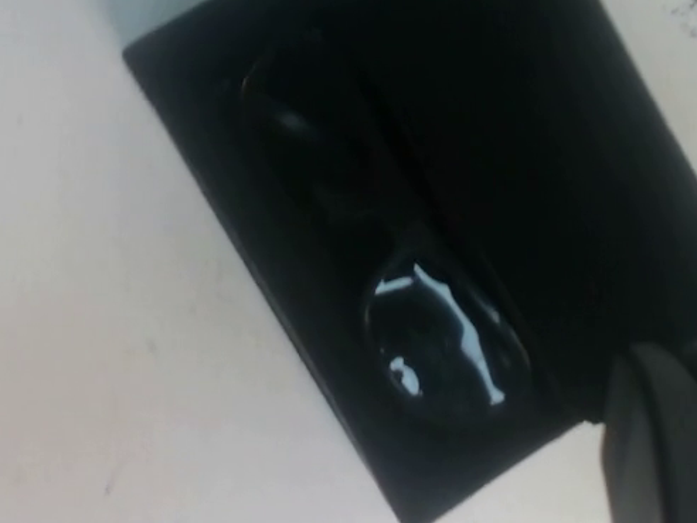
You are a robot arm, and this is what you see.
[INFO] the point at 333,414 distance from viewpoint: 287 mm
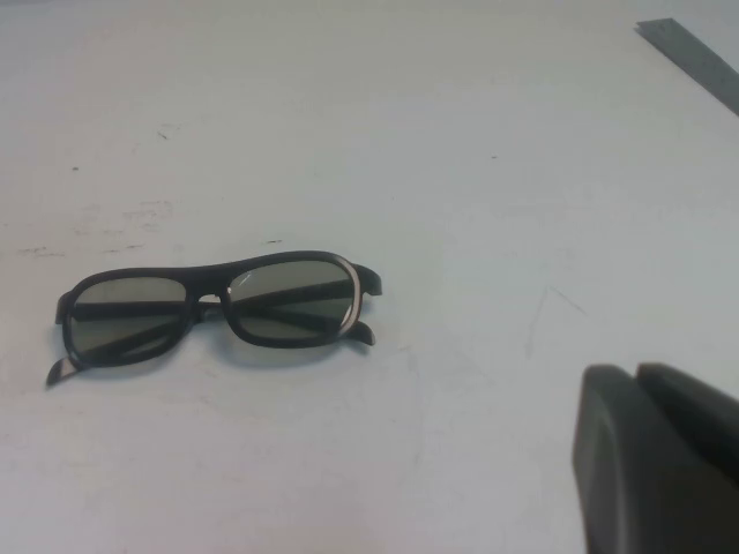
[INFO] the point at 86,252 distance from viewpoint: 381 mm
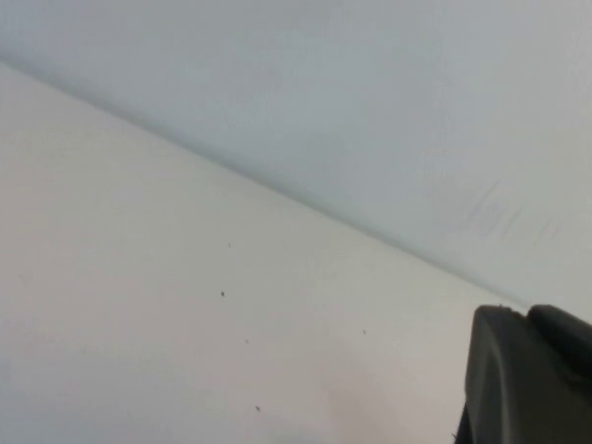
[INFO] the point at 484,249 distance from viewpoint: 735 mm
